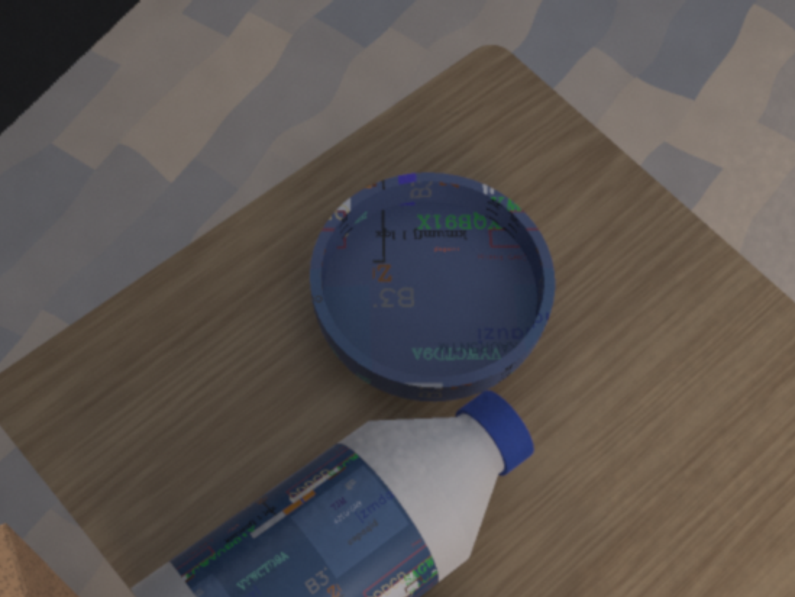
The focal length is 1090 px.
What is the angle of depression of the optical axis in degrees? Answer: ~62 degrees
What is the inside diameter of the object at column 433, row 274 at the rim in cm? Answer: ~9.2 centimetres
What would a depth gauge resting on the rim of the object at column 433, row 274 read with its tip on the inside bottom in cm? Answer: ~1.4 centimetres
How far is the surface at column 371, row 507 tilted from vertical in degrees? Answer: ~85 degrees
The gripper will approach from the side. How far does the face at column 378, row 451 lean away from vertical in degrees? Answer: ~65 degrees
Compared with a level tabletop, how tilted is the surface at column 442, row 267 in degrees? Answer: ~0 degrees
